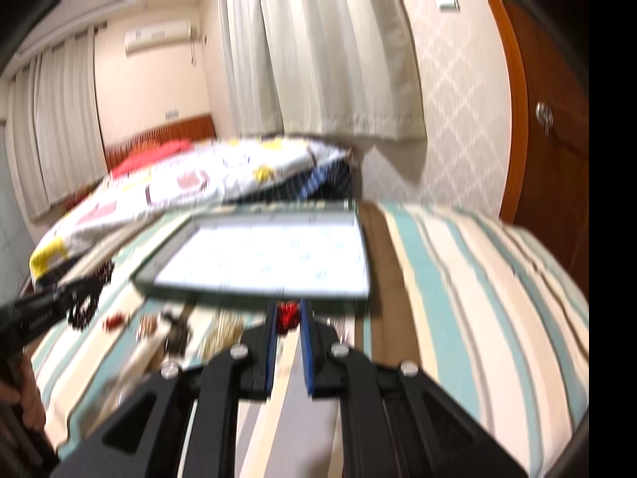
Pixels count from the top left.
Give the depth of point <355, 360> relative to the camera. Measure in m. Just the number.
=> 0.07
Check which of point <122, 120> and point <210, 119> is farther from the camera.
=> point <210, 119>
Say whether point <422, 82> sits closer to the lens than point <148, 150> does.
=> yes
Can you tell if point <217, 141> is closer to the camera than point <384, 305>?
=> no
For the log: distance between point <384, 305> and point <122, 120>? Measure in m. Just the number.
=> 2.95
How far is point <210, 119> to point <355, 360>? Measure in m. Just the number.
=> 2.99
